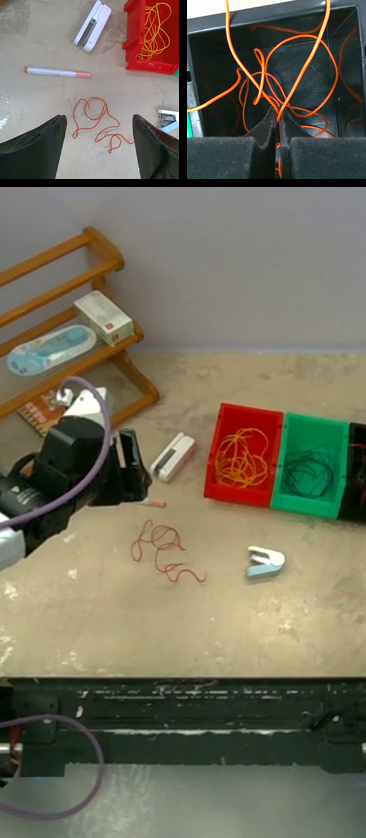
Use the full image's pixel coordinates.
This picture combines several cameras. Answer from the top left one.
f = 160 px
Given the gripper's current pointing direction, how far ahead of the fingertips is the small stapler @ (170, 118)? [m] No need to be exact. 0.12 metres
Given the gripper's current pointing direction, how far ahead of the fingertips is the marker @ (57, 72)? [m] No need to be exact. 0.15 metres
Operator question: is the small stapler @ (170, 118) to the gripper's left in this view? no
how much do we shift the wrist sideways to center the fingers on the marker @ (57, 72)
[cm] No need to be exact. left by 9 centimetres
